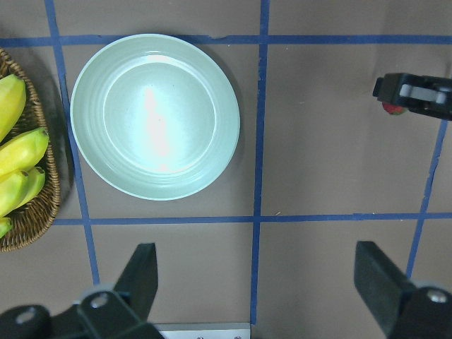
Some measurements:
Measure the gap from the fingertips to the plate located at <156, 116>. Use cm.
The fingertips are 28.5 centimetres from the plate located at <156, 116>.
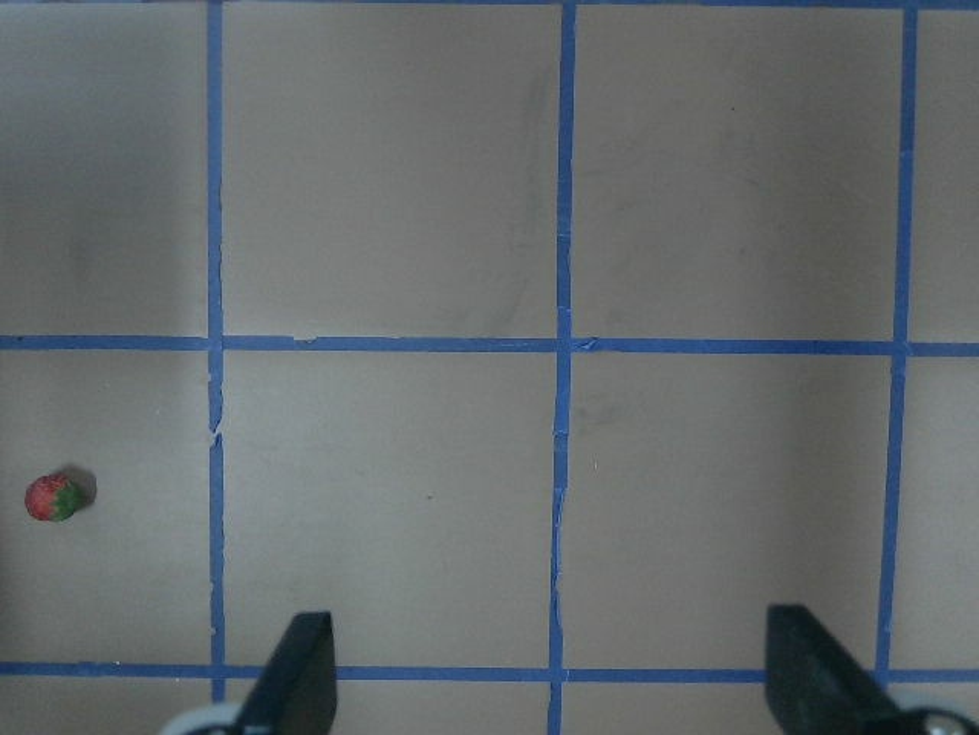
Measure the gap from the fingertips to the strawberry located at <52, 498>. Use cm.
The fingertips are 44.5 centimetres from the strawberry located at <52, 498>.
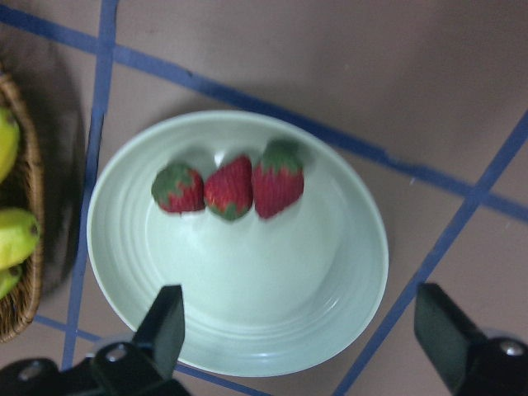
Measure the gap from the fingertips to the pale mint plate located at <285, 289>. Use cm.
The fingertips are 11.9 centimetres from the pale mint plate located at <285, 289>.
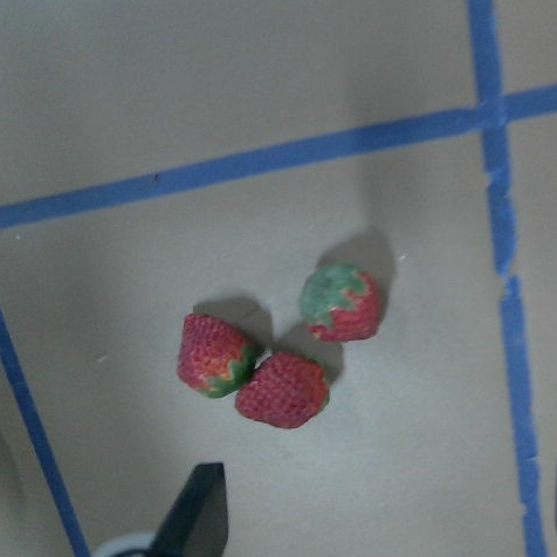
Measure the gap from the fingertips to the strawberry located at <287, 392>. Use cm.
The fingertips are 6.8 centimetres from the strawberry located at <287, 392>.
